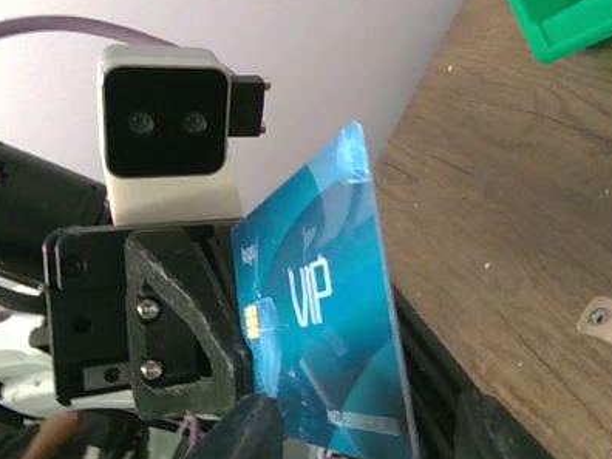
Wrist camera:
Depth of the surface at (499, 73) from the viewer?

51.9 cm

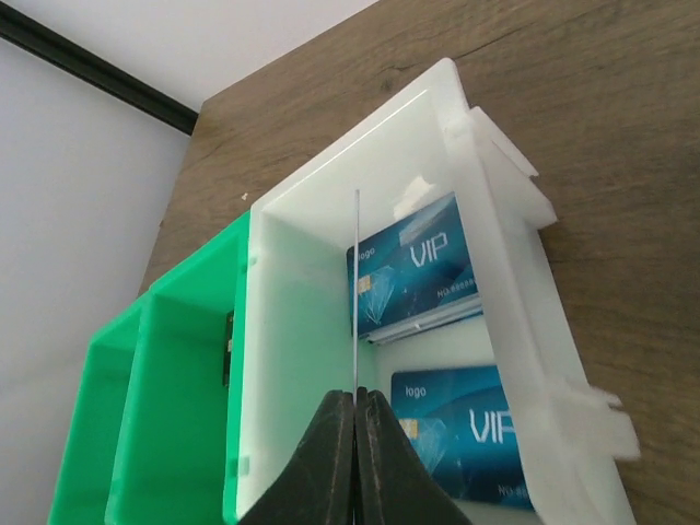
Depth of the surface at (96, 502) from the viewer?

31.5 cm

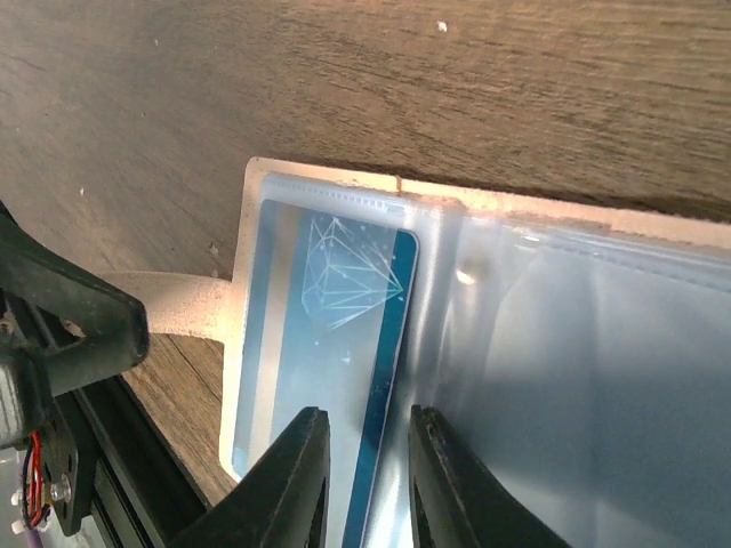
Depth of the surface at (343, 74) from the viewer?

11.1 cm

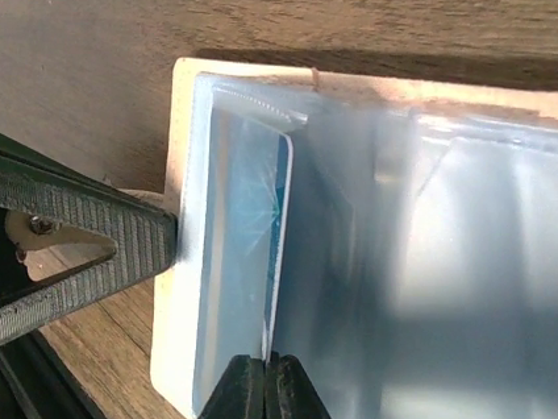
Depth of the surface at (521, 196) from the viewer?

8.2 cm

